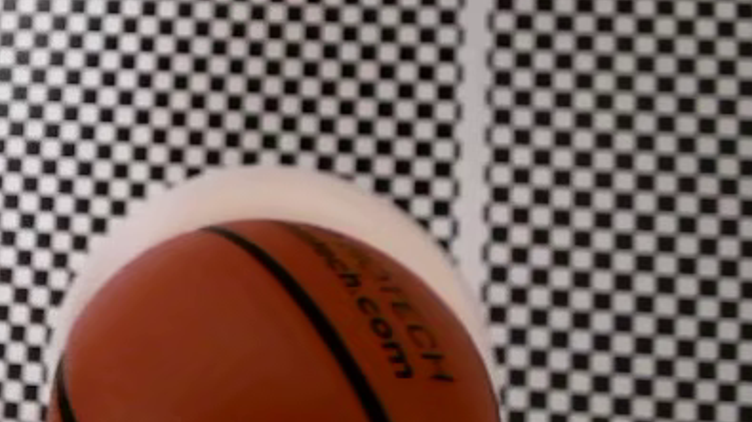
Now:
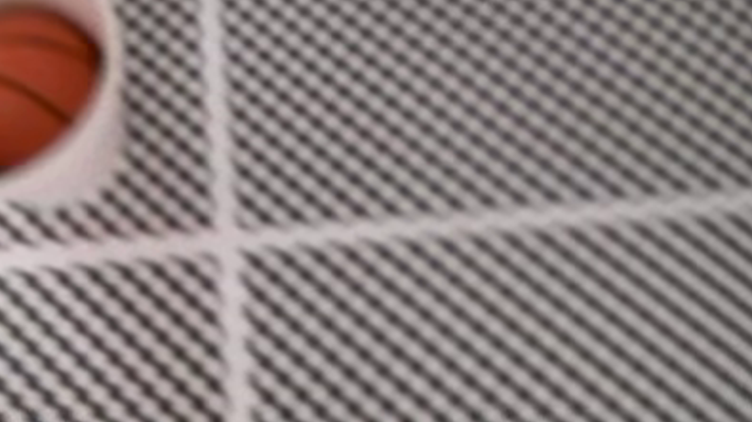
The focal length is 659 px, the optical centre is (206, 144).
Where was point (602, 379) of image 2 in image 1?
out of view
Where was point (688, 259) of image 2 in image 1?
out of view
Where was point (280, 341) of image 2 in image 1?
out of view
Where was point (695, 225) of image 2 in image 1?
out of view
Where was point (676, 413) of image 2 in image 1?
out of view
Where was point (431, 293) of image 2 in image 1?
out of view
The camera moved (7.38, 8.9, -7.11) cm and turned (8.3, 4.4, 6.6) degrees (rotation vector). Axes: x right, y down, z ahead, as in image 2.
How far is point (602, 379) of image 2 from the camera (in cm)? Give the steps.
Match in image 1: out of view, so can't triangulate
Depth by eye ~ 26.2 cm
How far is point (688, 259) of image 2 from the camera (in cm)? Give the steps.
Match in image 1: out of view, so can't triangulate
Depth by eye ~ 27.0 cm
